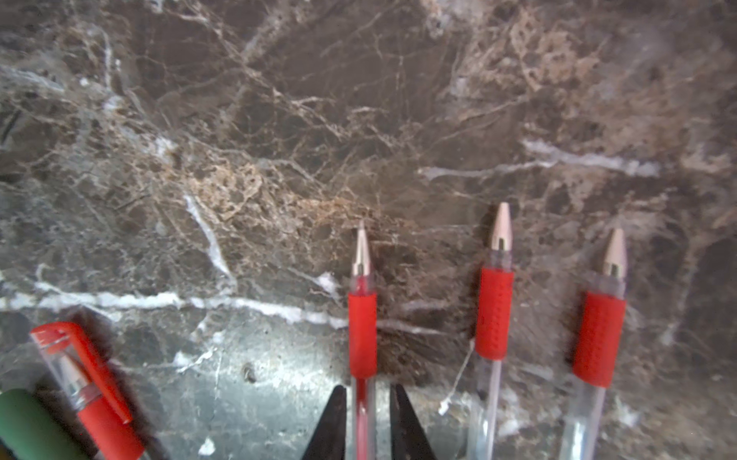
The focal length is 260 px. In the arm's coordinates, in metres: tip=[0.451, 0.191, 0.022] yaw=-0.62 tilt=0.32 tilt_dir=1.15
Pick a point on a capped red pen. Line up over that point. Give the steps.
Capped red pen: at (80, 370)
Where the gripper would land: (367, 375)
Error right in the image ≈ -0.120 m
Error up in the image ≈ -0.007 m
Image right, in the arm's axes = (cos(yaw), sin(yaw)) = (cos(-0.62), sin(-0.62)) = (0.814, -0.581)
Image up, in the arm's axes = (-sin(yaw), cos(yaw)) = (0.581, 0.814)
Move = error right * image right + error up * image up = -0.120 * (0.814, -0.581) + (-0.007) * (0.581, 0.814) = (-0.102, 0.064) m
Target = tip + move = (0.451, 0.191) + (-0.102, 0.064) = (0.349, 0.255) m
Distance to move = sqrt((-0.102)^2 + 0.064^2) = 0.120 m
Lined up before the move (within 0.02 m)? 0.120 >= 0.02, so no
